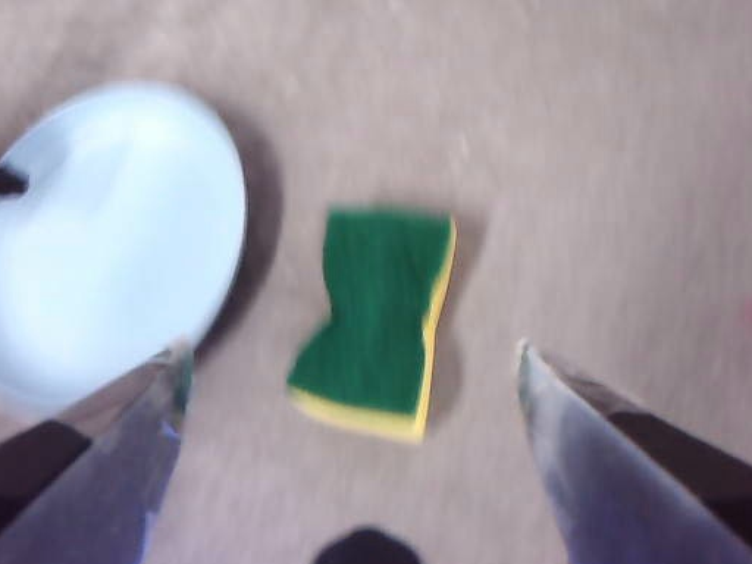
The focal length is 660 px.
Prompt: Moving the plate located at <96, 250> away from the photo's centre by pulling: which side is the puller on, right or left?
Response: Left

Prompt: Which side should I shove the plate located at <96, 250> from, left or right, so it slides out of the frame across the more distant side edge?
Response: Left

